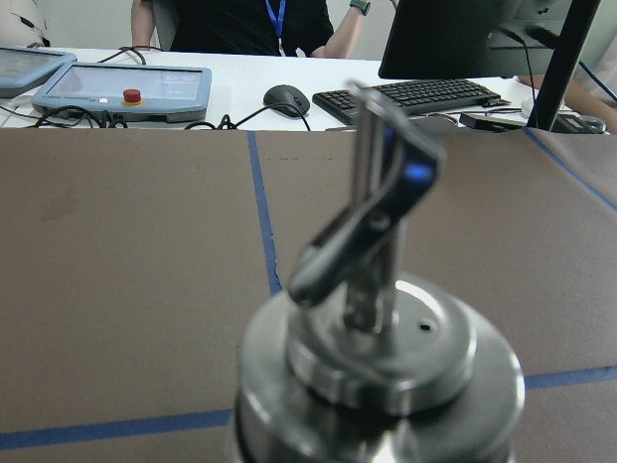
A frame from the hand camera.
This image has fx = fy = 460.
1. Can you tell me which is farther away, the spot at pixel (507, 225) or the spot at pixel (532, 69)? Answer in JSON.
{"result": "spot at pixel (532, 69)"}
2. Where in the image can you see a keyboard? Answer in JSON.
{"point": [425, 92]}
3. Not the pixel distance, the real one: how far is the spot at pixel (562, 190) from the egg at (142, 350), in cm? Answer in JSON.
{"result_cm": null}
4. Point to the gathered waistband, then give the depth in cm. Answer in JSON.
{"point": null, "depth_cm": null}
